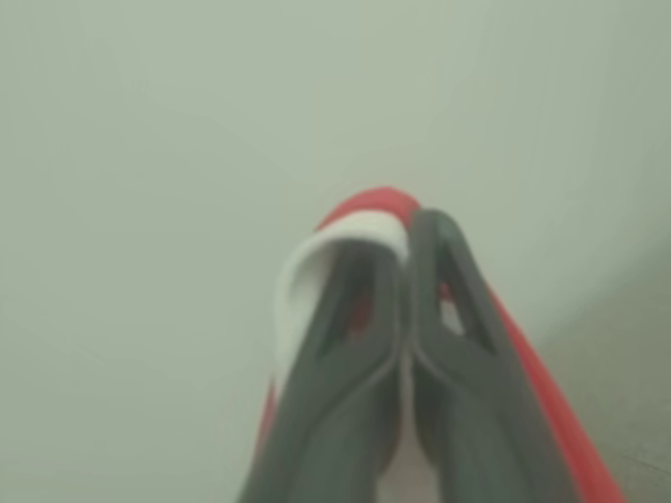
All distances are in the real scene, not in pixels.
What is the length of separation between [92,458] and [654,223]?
0.776 meters

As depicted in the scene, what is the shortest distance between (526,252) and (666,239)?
0.962ft

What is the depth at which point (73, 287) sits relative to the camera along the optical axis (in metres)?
0.643

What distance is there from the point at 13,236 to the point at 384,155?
0.346m

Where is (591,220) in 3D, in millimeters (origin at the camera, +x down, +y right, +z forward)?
(-40, 332, 982)

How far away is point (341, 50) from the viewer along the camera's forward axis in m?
0.732

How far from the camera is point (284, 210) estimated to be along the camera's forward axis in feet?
2.406

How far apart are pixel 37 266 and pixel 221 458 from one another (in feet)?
0.808

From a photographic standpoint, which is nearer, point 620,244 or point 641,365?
point 641,365

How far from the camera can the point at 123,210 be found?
2.137 feet

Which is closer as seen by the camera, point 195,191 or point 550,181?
point 195,191

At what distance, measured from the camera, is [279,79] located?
0.703 meters

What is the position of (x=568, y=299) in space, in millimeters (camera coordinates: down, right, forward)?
(60, 299, 981)

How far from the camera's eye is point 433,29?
2.573 ft

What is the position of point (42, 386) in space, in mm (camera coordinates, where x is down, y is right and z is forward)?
(103, -223, 646)

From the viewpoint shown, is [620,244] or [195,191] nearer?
[195,191]

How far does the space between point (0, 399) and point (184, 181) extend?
21.6cm

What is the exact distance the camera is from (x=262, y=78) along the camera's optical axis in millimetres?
693

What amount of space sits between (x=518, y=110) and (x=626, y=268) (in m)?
0.313

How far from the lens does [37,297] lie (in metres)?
0.630

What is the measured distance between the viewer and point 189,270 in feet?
2.275
